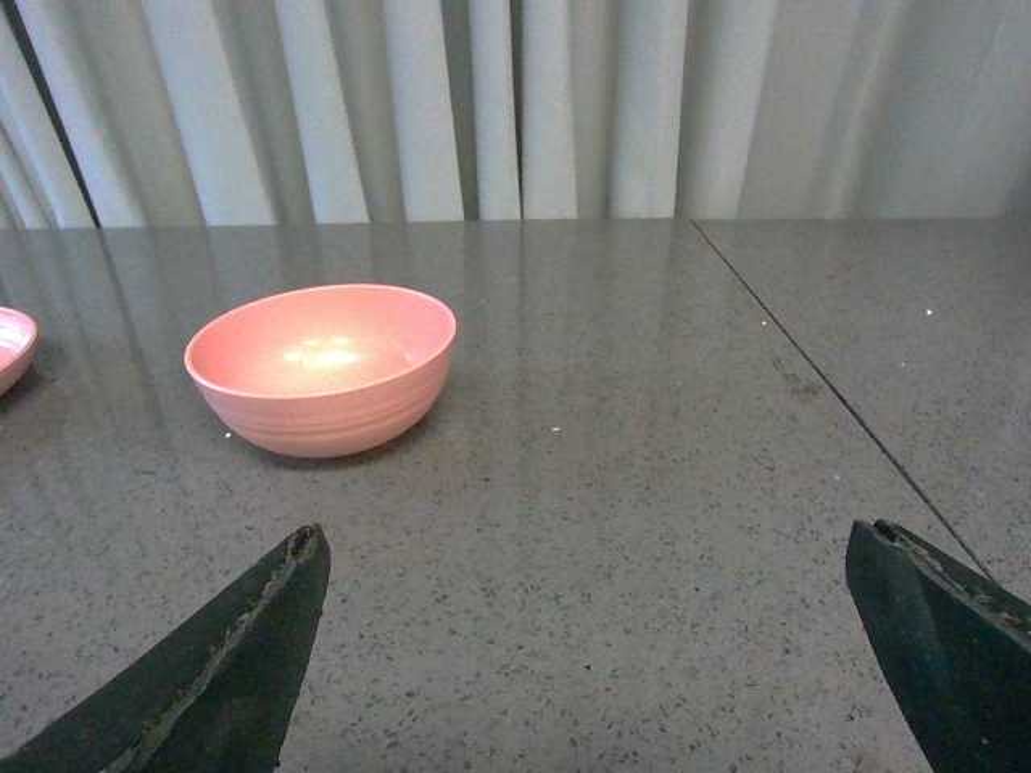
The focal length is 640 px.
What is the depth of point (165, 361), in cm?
41.7
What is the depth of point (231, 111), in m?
0.647
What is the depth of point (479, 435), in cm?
33.7
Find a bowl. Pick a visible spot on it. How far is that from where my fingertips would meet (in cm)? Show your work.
Where the fingertips would meet: pixel (566, 538), depth ~ 10.0 cm
Bowl: pixel (321, 369), depth ~ 39.0 cm
Forward = object depth - fingertip depth = 39.0 - 10.0 = 29.0 cm
Right of the fingertips ~ -12.6 cm
Down from the fingertips ~ -3.7 cm
Total distance = sqrt(forward**2 + right**2 + down**2) = sqrt(29.0**2 + (-12.6)**2 + (-3.7)**2) = 31.8 cm
